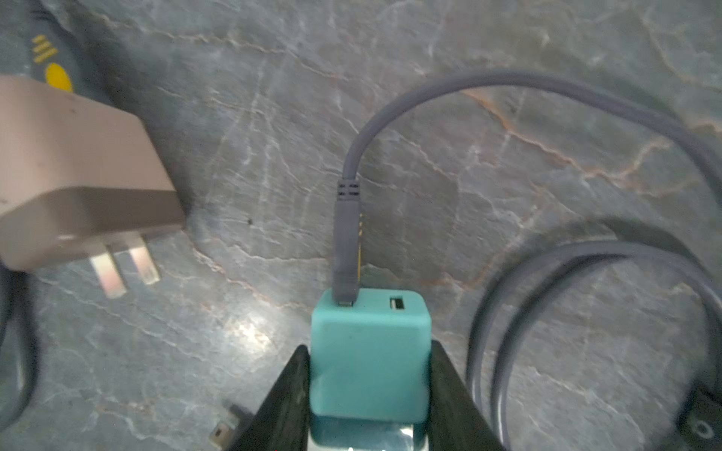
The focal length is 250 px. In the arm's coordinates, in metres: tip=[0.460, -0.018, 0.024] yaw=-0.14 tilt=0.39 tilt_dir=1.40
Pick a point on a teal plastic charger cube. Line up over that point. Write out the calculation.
Teal plastic charger cube: at (371, 351)
Spot straight below the gripper: (365, 361)
Gap right in the picture ~ 0.002 m
Gap up in the picture ~ 0.012 m
Picture right, in the arm's axes = (cos(yaw), sin(yaw)) = (cos(-0.14), sin(-0.14)) = (0.990, -0.140)
Picture up, in the arm's axes = (-sin(yaw), cos(yaw)) = (0.140, 0.990)
Move = gap right * picture right + gap up * picture up = 0.002 * (0.990, -0.140) + 0.012 * (0.140, 0.990) = (0.004, 0.012) m
Target = tip + move = (0.460, -0.018) + (0.004, 0.012) = (0.464, -0.006) m
Distance to move = sqrt(0.004**2 + 0.012**2) = 0.013 m
Already lined up (within 0.02 m)? 0.013 < 0.02, so yes
